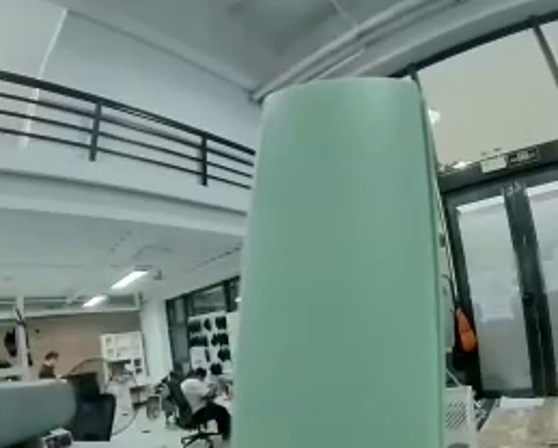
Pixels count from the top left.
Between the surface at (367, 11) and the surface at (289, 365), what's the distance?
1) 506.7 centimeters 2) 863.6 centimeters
1) 506.7 centimeters
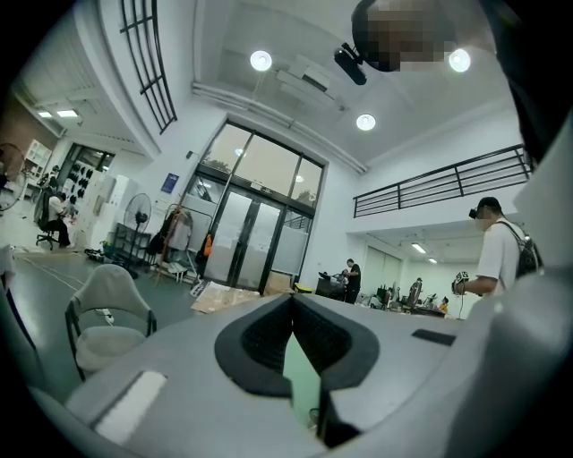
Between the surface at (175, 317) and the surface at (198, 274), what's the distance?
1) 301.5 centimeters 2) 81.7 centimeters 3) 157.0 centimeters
3) 157.0 centimeters
